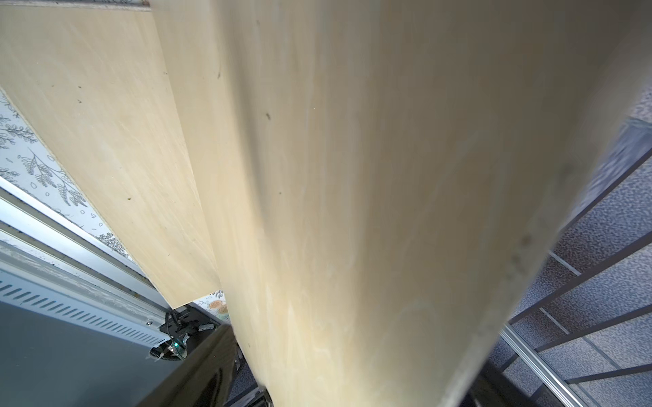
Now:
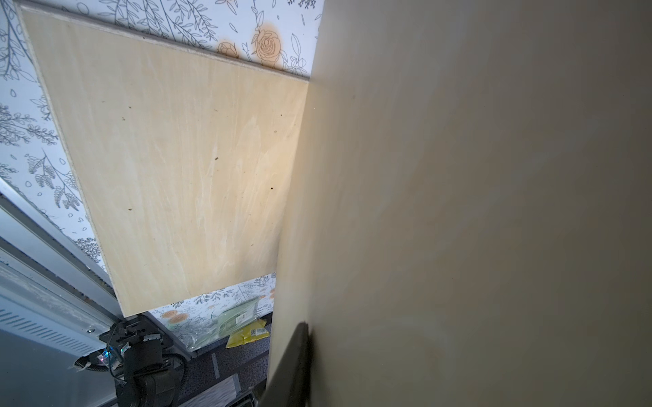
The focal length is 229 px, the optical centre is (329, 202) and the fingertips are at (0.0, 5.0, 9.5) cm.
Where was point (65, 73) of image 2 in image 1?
[5, 61]
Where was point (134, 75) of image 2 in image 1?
[66, 48]
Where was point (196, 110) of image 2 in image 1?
[145, 76]
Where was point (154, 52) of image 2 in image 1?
[73, 17]
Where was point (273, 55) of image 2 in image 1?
out of view
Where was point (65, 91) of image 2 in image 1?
[14, 81]
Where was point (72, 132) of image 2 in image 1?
[40, 124]
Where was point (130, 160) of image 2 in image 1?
[106, 145]
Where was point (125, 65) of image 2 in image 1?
[53, 38]
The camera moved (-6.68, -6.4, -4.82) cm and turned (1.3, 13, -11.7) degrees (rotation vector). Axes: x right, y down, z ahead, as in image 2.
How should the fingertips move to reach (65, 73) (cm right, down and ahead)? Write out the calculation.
Same point in image 1: (5, 61)
Lens distortion: small
Without the rotation = (5, 61) rotated by (-1.3, -13, 11.7) degrees = (-154, -94)
Parallax in x = -154 - 65 = -219 px
Pixels from centre = -154 - 329 = -483 px
Depth = (focal length * move right - pixels from centre * move ahead) / parallax = (229 * (-6.68) - (-483) * (-4.82)) / (-219) = (-1529.72 - 2328.06) / (-219) = -3857.78 / (-219) = 17.6 cm
Right of the camera ≈ -20.3 cm
Down from the camera ≈ -9.3 cm
Offset = (right, down, depth) - fingertips = (-20.3, -9.3, 17.6) - (0.0, 5.0, 9.5) = (-20.3, -14.3, 8.1) cm
Would closing now pinch that exact spot? no
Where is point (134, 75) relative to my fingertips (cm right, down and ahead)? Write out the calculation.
Same point in image 1: (66, 48)
Lens distortion: small
Without the rotation = (66, 48) rotated by (-1.3, -13, 11.7) degrees = (-33, -70)
Parallax in x = -33 - 134 = -167 px
Pixels from centre = -33 - 329 = -362 px
Depth = (focal length * move right - pixels from centre * move ahead) / parallax = (229 * (-6.68) - (-362) * (-4.82)) / (-167) = (-1529.72 - 1744.84) / (-167) = -3274.56 / (-167) = 19.6 cm
Right of the camera ≈ -16.7 cm
Down from the camera ≈ -10.2 cm
Offset = (right, down, depth) - fingertips = (-16.7, -10.2, 19.6) - (0.0, 5.0, 9.5) = (-16.7, -15.2, 10.1) cm
Would closing now pinch that exact spot? no
